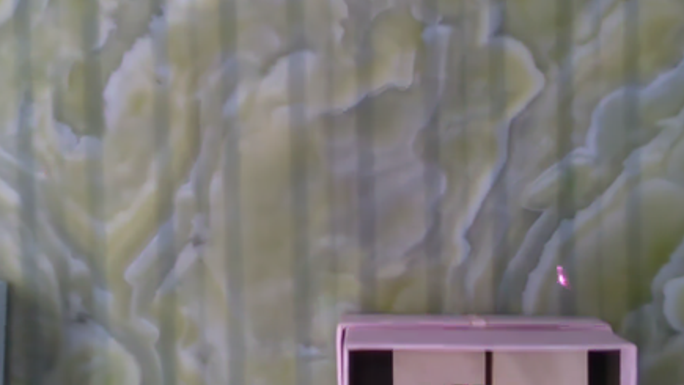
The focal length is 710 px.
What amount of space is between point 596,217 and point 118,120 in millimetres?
290

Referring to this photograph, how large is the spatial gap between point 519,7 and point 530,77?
0.042 metres

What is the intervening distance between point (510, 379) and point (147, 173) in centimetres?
23.8

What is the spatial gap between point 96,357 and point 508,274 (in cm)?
25.1

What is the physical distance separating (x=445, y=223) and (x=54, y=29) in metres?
0.257

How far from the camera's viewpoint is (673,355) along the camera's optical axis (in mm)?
421

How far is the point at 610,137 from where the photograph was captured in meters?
0.420

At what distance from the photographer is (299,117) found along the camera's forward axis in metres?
0.424

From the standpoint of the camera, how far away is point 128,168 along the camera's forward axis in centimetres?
42.7

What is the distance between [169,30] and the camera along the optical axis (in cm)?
42.5

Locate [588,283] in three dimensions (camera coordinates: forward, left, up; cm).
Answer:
(42.1, -14.8, -5.5)

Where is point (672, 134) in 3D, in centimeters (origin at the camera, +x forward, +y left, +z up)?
(41.9, -19.8, 3.5)

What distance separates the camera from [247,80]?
42.5 cm

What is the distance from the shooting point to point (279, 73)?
0.424 metres

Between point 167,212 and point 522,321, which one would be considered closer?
point 522,321

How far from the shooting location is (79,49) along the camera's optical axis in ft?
1.400

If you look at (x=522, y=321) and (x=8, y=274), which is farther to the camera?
(x=8, y=274)

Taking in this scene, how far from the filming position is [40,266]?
0.429 m

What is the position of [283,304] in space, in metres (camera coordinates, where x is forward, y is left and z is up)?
(0.426, 0.035, -0.067)

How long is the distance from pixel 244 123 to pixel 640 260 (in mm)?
251
